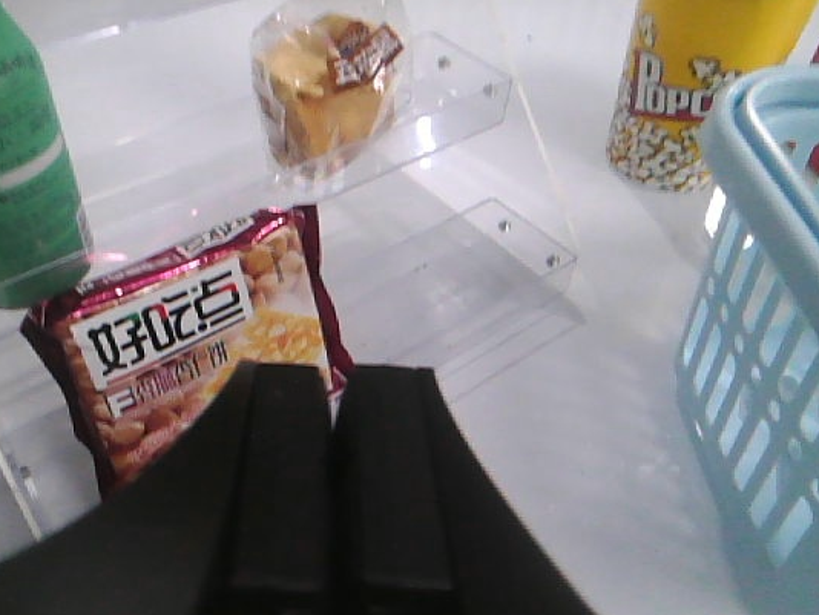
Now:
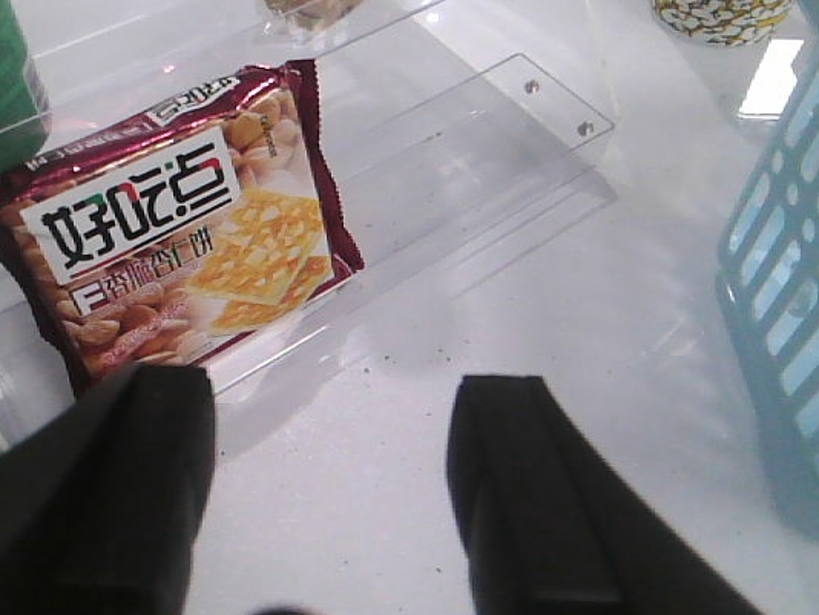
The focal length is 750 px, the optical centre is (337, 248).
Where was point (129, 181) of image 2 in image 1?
[161, 302]
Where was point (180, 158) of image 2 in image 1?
[204, 283]
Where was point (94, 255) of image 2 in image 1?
[128, 364]
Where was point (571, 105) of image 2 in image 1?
[539, 240]
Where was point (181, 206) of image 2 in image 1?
[202, 323]
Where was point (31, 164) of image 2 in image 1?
[80, 289]
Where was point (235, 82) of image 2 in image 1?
[250, 222]
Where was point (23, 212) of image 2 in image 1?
[72, 327]
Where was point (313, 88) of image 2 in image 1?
[315, 227]
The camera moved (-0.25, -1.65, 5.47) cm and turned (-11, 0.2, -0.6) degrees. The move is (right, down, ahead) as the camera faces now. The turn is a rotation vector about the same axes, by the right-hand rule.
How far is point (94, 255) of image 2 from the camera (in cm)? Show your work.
Match in image 1: (128, 364)
Lens distortion: small
Corrected for the turn = (128, 364) rotated by (11, -0.2, 0.6) degrees = (127, 217)
Parallax in y = 217 - 255 = -38 px
Pixels from centre = 217 - 248 = -31 px
Depth = (focal length * move down - pixels from centre * move ahead) / parallax = (750 * (-1.65) - (-31) * 5.47) / (-38) = (-1237.5 - (-169.57)) / (-38) = -1067.93 / (-38) = 28.1 cm
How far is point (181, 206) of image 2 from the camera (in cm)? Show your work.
Match in image 1: (202, 323)
Lens distortion: small
Corrected for the turn = (202, 323) rotated by (11, -0.2, 0.6) degrees = (199, 177)
Parallax in y = 177 - 206 = -29 px
Pixels from centre = 177 - 248 = -71 px
Depth = (focal length * move down - pixels from centre * move ahead) / parallax = (750 * (-1.65) - (-71) * 5.47) / (-29) = (-1237.5 - (-388.37)) / (-29) = -849.13 / (-29) = 29.3 cm
